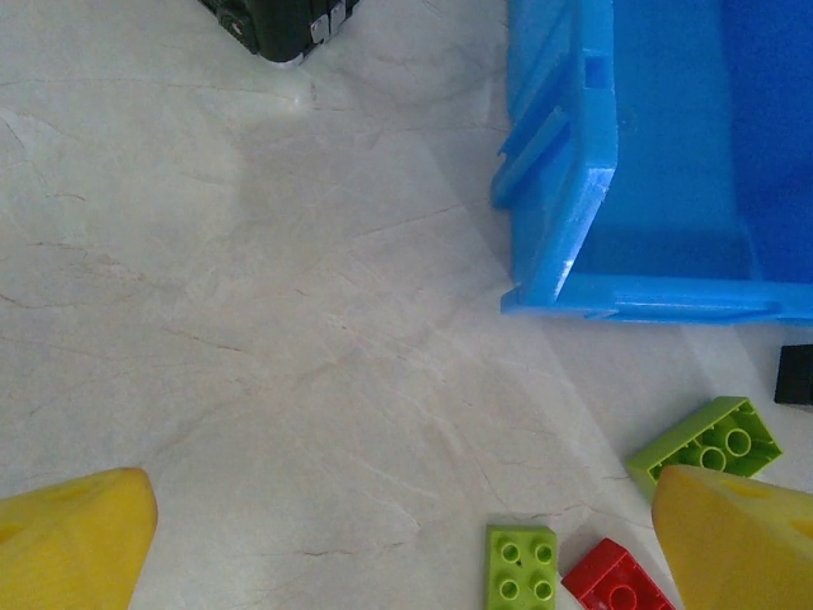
Listing them right to left as the camera sees them, which should I name first, the red rectangular plastic brick at pixel 607,581 or the small black cube-like plastic brick at pixel 794,380?
Answer: the small black cube-like plastic brick
Explaining to a person looking back at the camera: is the small black cube-like plastic brick at pixel 794,380 on their right or left relative to the lime-green studded rectangular plastic brick at pixel 521,553?
Answer: left
Hand placement for shoving the lime-green studded rectangular plastic brick at pixel 521,553 toward the gripper: right or left side of it, from the camera's view?
Answer: right
For the red rectangular plastic brick at pixel 607,581 to stay on its side of the gripper but get farther away, must it move left or right in the camera's view?
Answer: right
Measuring distance in pixels from the image's bottom edge, which of the small black cube-like plastic brick at pixel 794,380 or the red rectangular plastic brick at pixel 607,581 is closer?
Answer: the red rectangular plastic brick
